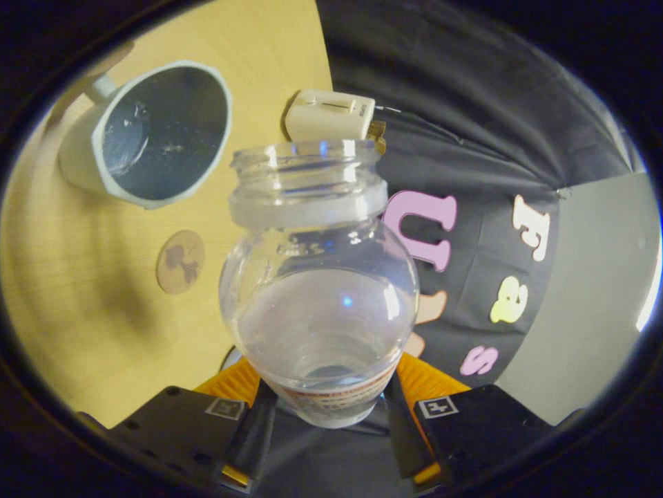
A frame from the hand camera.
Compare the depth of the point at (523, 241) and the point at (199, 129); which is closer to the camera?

the point at (199, 129)

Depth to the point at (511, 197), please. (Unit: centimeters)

88.0cm

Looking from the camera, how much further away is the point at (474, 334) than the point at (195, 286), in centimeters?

55.3cm

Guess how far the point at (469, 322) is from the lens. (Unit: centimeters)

84.3cm

